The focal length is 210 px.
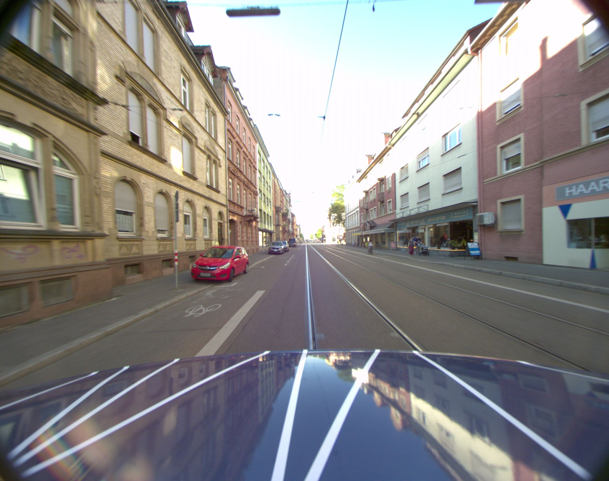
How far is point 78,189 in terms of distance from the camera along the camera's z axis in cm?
542

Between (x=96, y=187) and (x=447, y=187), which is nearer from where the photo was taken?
(x=96, y=187)

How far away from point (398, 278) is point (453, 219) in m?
10.9

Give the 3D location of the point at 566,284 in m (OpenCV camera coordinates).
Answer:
(8.75, 1.40, 7.19)

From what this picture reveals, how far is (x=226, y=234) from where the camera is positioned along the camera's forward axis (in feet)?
58.4

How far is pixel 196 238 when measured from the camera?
1307 centimetres

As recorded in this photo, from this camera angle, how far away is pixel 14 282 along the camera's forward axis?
4062 millimetres

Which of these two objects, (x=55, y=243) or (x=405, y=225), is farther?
(x=405, y=225)

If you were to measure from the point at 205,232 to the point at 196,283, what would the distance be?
7060 mm

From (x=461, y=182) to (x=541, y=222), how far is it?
6.29 m

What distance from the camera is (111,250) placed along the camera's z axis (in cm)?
739

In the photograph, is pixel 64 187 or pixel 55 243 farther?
pixel 64 187

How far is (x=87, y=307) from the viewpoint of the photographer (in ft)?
17.5

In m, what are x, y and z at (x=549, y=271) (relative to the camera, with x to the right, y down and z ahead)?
(10.72, 1.25, 9.42)

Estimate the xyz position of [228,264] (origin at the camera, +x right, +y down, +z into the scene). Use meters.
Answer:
(-3.18, 0.88, 8.87)

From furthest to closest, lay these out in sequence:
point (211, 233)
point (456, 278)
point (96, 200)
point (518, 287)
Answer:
point (211, 233)
point (456, 278)
point (518, 287)
point (96, 200)

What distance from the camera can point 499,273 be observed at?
9.44m

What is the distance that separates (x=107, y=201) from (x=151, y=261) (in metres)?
2.87

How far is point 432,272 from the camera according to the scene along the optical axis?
10903 millimetres

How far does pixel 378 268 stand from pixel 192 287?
9450mm

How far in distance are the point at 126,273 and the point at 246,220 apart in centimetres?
1540

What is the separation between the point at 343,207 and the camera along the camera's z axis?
60.1 metres

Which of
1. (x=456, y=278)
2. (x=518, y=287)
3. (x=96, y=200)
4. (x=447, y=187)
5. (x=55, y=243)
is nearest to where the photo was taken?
(x=55, y=243)
